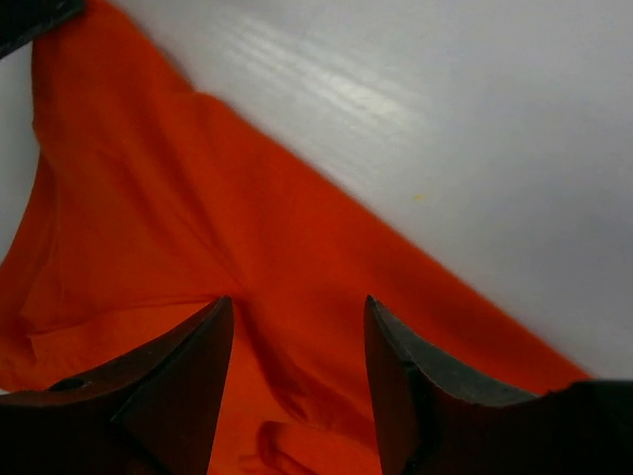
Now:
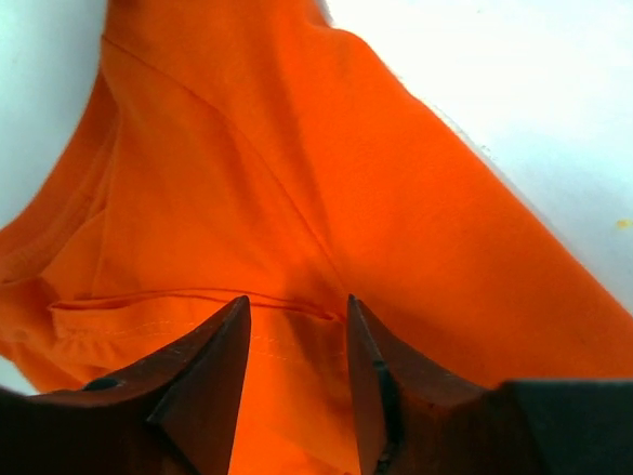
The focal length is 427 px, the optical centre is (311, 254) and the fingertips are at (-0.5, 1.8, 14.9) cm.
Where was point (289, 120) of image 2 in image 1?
[175, 165]
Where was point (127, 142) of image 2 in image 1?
[65, 198]
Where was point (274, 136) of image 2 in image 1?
[166, 178]
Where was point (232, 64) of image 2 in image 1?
[126, 130]
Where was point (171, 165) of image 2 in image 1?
[99, 210]
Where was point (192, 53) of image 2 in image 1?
[97, 129]
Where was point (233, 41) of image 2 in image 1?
[123, 116]
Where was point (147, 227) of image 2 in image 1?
[92, 260]
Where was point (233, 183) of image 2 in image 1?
[145, 216]
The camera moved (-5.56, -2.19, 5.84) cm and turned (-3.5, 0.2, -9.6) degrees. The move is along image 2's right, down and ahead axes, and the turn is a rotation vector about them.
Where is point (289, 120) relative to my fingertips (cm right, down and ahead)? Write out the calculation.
Same point in image 1: (175, 165)
Lens distortion: small
Corrected for the turn = (175, 165) rotated by (3.5, -0.2, 9.6) degrees = (190, 115)
Shift in x = 190 - 289 = -99 px
Pixels from centre = 190 - 311 = -121 px
Depth = (focal length * move right - pixels from centre * move ahead) / shift = (427 * (-5.56) - (-121) * 5.84) / (-99) = (-2374.12 - (-706.64)) / (-99) = -1667.48 / (-99) = 16.8 cm
Right of the camera = (x - centre x) * depth / focal length = (289 - 311) * 16.8 / 427 = -0.9 cm
Down from the camera = (y - centre y) * depth / focal length = (120 - 254) * 16.8 / 427 = -5.3 cm
From the fingertips = (right, down, depth) - fingertips = (-0.9, -5.3, 16.8) - (-0.5, 1.8, 14.9) = (-0.4, -7.1, 1.9) cm
Would closing now pinch that exact spot? no
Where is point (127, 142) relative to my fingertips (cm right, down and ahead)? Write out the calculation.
Same point in image 1: (65, 198)
Lens distortion: small
Corrected for the turn = (65, 198) rotated by (3.5, -0.2, 9.6) degrees = (75, 130)
Shift in x = 75 - 127 = -52 px
Pixels from centre = 75 - 311 = -236 px
Depth = (focal length * move right - pixels from centre * move ahead) / shift = (427 * (-5.56) - (-236) * 5.84) / (-52) = (-2374.12 - (-1378.24)) / (-52) = -995.88 / (-52) = 19.2 cm
Right of the camera = (x - centre x) * depth / focal length = (127 - 311) * 19.2 / 427 = -8.3 cm
Down from the camera = (y - centre y) * depth / focal length = (142 - 254) * 19.2 / 427 = -5.0 cm
From the fingertips = (right, down, depth) - fingertips = (-8.3, -5.0, 19.2) - (-0.5, 1.8, 14.9) = (-7.8, -6.8, 4.3) cm
Would closing now pinch that exact spot? no
